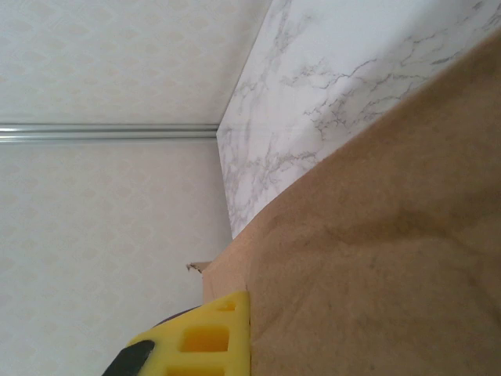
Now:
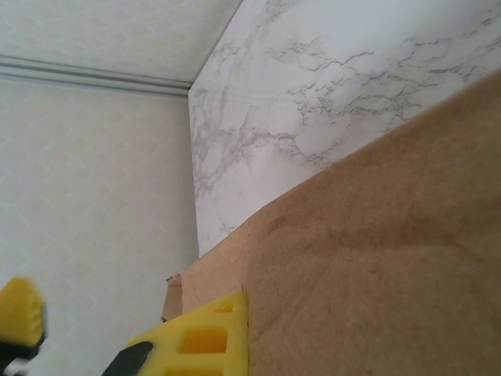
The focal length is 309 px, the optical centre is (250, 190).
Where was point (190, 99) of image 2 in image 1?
[218, 138]
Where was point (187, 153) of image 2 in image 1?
[221, 190]
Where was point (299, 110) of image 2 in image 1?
[316, 127]
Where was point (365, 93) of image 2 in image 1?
[374, 98]
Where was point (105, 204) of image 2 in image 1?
[147, 246]
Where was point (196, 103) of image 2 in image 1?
[224, 141]
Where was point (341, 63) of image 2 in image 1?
[348, 76]
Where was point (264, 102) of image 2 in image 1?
[284, 127]
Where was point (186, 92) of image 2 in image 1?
[214, 133]
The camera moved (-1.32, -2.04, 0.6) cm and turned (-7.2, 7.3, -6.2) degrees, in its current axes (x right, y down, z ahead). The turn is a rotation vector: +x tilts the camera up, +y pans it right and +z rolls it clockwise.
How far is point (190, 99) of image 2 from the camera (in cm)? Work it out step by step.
In image 1: (218, 138)
Lens distortion: small
Corrected for the turn = (218, 138) rotated by (7.2, -7.3, 6.2) degrees = (184, 90)
Parallax in y = 90 - 99 = -9 px, too small to triangulate
Depth by eye: about 71.3 cm
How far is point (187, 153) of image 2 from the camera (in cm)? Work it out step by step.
In image 1: (221, 190)
Lens distortion: small
Corrected for the turn = (221, 190) rotated by (7.2, -7.3, 6.2) degrees = (182, 145)
Parallax in y = 145 - 153 = -8 px, too small to triangulate
Depth by eye: about 75.8 cm
